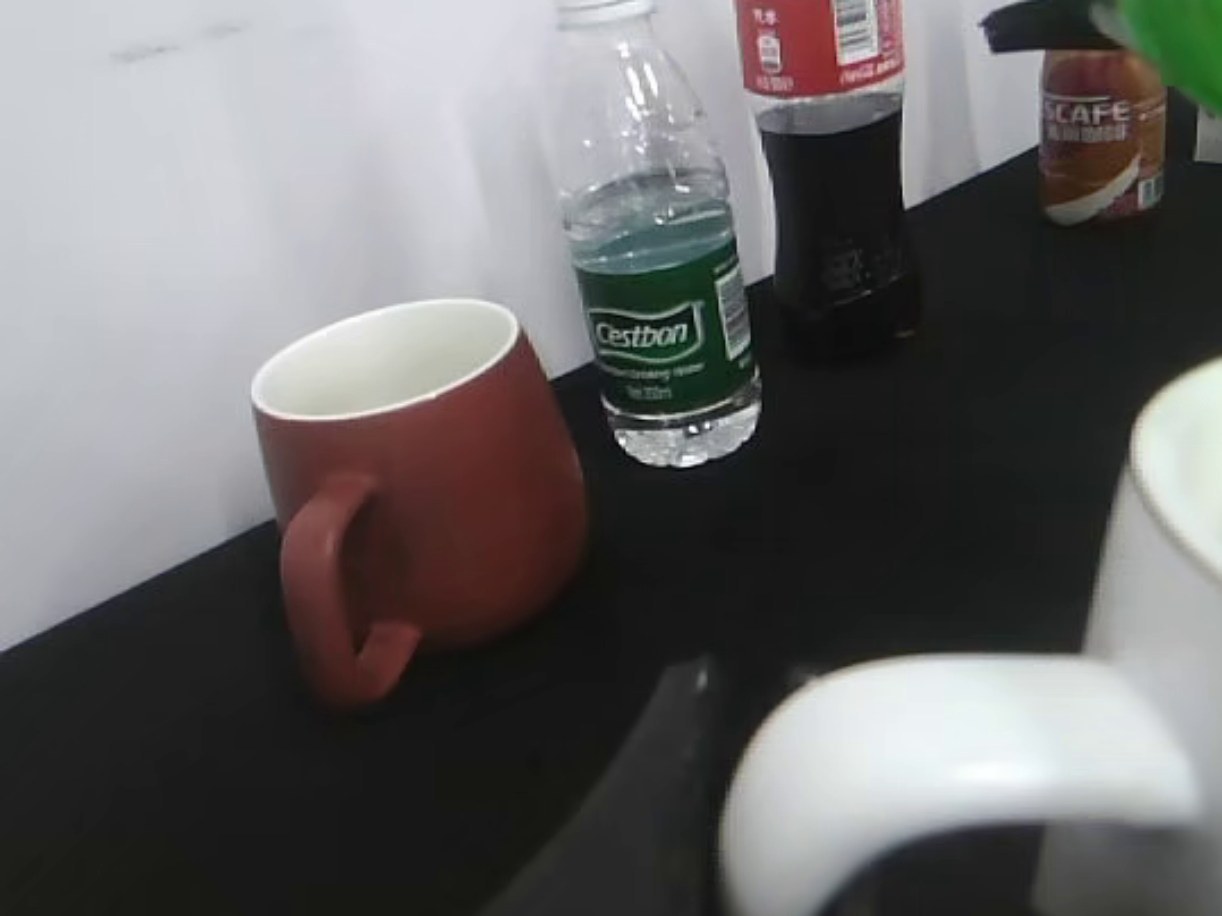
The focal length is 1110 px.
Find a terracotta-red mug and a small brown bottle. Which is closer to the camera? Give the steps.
Terracotta-red mug: pixel (418, 486), depth ≈ 27.7 cm
Small brown bottle: pixel (1102, 134), depth ≈ 47.2 cm
Compare the depths: 27.7 < 47.2
Answer: terracotta-red mug
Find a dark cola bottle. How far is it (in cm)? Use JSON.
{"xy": [830, 143], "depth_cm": 38.5}
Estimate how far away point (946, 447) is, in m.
0.356
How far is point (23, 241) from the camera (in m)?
0.334
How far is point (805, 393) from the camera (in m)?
0.404
